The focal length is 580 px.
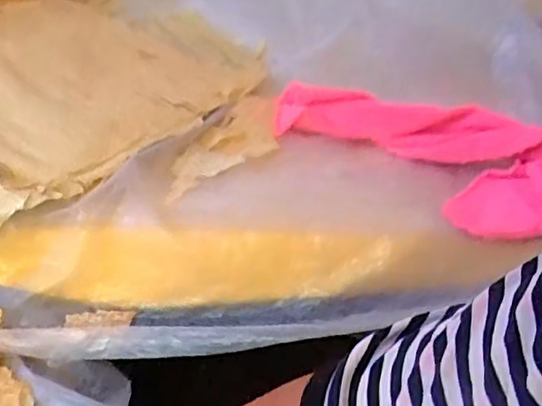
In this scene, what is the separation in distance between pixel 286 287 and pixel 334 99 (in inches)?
8.63

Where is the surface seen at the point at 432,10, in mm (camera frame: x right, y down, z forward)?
(173, -207, 617)

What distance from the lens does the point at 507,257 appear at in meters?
0.505

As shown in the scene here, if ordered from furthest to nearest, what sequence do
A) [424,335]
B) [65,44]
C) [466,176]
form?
[65,44] > [466,176] > [424,335]

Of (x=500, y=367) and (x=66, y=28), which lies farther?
(x=66, y=28)

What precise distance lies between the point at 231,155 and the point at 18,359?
0.814ft

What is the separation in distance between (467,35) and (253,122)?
298 millimetres

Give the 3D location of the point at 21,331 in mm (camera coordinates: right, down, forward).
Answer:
(-196, 102, 454)

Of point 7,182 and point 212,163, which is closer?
point 7,182

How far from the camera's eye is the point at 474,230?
19.80 inches

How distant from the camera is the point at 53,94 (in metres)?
0.553

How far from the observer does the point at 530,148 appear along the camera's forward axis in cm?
53.8

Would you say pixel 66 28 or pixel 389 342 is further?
pixel 66 28

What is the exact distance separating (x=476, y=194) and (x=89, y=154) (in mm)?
357

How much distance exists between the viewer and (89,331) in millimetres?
464

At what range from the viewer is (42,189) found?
18.12 inches

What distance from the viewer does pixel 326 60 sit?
0.704 m

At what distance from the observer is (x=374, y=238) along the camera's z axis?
0.502 metres

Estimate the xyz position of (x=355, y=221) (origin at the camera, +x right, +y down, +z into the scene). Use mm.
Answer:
(75, 17, 511)

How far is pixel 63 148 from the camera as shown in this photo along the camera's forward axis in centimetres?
50.4

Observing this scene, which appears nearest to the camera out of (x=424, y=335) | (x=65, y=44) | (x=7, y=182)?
(x=424, y=335)

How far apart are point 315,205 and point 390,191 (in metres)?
0.085

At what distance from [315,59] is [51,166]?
0.358 metres
